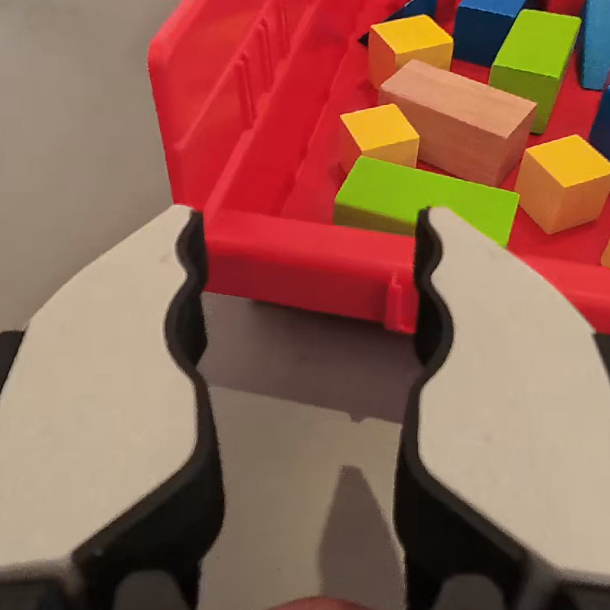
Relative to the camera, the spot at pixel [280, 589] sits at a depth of 17.1 cm.
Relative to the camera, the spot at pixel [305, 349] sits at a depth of 21.8 cm.
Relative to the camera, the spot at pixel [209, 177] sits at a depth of 18.5 cm.
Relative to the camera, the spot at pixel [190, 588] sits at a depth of 16.8 cm.
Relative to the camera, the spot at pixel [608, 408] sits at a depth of 8.0 cm.
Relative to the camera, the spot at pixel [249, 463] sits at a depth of 19.3 cm.
